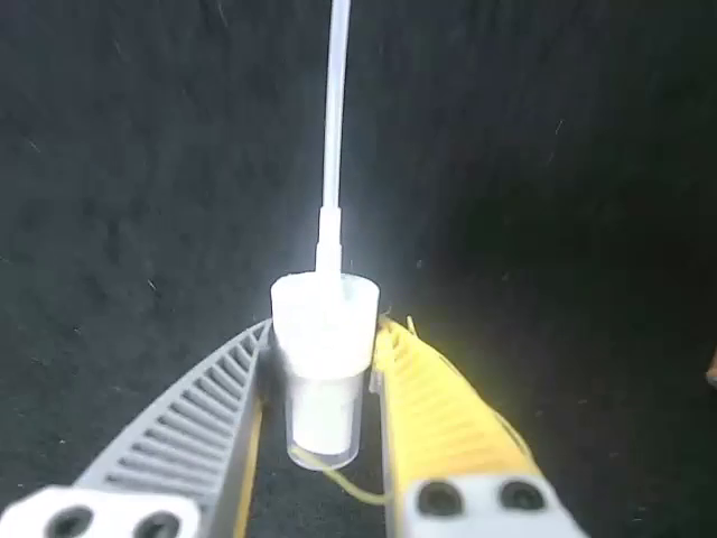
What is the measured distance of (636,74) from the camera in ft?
0.619

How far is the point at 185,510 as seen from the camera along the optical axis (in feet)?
0.237

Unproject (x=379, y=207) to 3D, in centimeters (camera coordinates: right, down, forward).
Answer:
(1.4, -2.2, 20.3)

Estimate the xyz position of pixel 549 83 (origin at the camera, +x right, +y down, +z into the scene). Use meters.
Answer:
(0.077, -0.067, 0.192)

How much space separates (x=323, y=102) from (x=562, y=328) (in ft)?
0.423

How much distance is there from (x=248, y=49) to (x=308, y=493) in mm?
186

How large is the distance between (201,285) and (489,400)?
0.128 m

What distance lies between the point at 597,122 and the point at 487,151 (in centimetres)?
4.1

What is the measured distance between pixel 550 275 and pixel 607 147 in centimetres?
5.2

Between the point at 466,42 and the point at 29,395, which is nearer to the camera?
the point at 466,42

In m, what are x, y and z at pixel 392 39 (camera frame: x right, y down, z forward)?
(0.018, -0.085, 0.196)

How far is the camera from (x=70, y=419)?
231mm

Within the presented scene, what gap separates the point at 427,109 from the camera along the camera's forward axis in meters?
0.197

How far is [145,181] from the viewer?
21.2cm

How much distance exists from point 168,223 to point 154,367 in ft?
0.206

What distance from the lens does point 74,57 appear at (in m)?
0.209

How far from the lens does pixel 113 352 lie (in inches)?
8.81

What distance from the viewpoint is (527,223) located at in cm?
19.7

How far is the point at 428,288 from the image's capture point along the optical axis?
20.5 centimetres

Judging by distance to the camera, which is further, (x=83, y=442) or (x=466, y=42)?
(x=83, y=442)

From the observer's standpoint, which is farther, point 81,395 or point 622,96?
point 81,395
